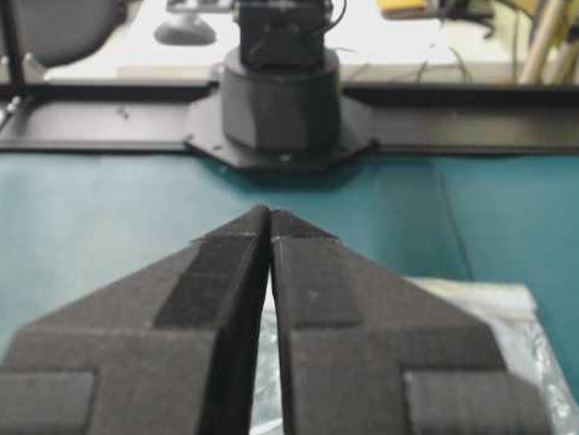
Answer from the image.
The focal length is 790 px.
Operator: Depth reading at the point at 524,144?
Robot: around 82.4 centimetres
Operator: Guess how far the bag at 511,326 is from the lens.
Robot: around 57.4 centimetres
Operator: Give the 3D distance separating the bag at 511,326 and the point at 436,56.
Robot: around 69.8 centimetres
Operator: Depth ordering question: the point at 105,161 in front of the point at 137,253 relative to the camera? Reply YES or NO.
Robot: NO
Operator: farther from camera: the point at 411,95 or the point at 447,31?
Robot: the point at 447,31
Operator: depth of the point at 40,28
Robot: around 181.2 centimetres
